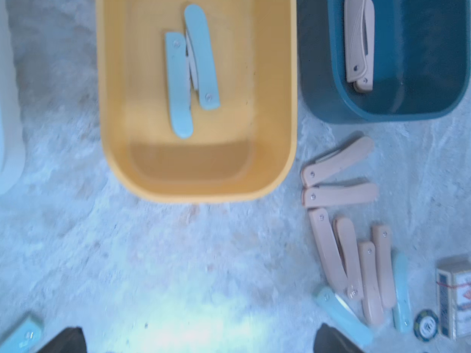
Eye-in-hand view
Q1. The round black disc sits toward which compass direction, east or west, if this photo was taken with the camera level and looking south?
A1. west

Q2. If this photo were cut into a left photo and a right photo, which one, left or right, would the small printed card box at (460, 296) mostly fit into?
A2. right

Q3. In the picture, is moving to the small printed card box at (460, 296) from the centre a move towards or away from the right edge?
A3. towards

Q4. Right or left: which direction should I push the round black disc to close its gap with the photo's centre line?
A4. left

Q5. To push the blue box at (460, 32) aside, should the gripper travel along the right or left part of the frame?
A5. right

